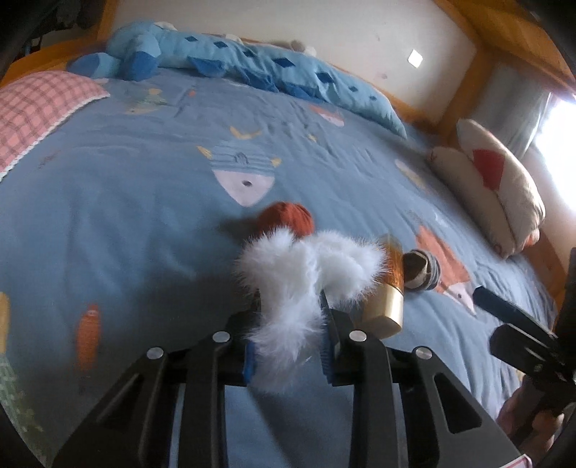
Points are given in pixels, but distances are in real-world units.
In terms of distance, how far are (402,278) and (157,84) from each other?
2.431 ft

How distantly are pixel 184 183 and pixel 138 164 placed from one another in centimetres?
7.4

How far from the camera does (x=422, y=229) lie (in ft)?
1.104

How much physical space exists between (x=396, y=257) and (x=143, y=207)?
0.827 ft

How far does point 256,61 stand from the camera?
1.997 ft

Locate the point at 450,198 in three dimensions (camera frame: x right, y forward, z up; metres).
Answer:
(0.564, 0.608, 0.147)

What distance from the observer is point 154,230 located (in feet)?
0.533

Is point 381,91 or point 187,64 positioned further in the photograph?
point 381,91

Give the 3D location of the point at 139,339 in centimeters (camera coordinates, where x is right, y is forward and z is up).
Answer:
(-9.4, 10.6, -6.2)

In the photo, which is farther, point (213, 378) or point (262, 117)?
point (262, 117)

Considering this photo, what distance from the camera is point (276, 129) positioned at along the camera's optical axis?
41.8 centimetres

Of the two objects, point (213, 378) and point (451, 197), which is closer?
point (213, 378)

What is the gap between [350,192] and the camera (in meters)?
0.328

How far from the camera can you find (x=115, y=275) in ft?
0.408

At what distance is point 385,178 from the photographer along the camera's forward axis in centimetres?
44.0

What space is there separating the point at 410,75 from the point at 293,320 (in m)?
1.418

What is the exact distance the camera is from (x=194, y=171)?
0.231 metres

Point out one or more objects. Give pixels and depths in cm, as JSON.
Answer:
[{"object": "rust-red sock", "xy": [288, 216], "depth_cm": 16.6}, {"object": "blue bedspread", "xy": [126, 216], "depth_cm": 15.9}, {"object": "gold cap", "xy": [386, 311], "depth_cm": 15.3}, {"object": "rolled grey sock", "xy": [421, 270], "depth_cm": 20.4}]
